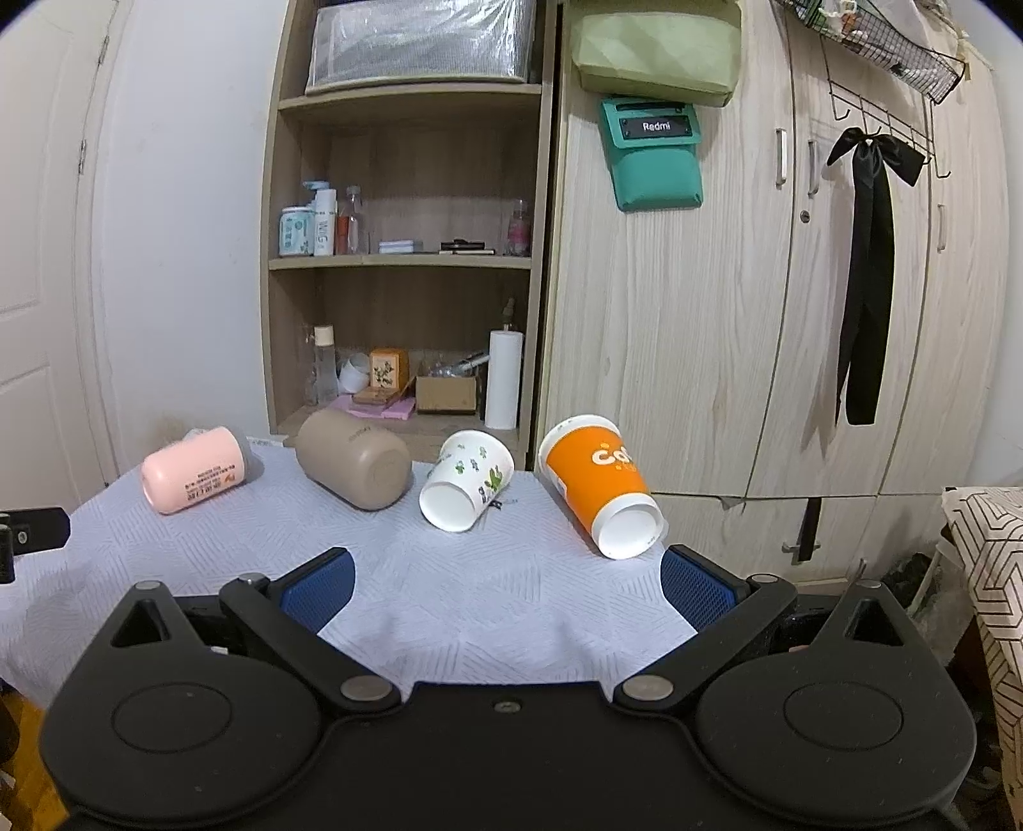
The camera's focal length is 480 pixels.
Q: Is the orange paper cup seen at [584, 457] small enough across to fit a 3cm opening? (Y/N)
A: N
Q: What's the camera's distance to the orange paper cup seen at [584, 457] in cm? Just the number.
A: 42.4
Q: How far from the brown cup seen at [353, 457] is the orange paper cup seen at [584, 457] in cm? Just the number.
A: 20.3
Q: How far back from the lens is the brown cup seen at [353, 457] in cm? Just the number.
A: 40.0
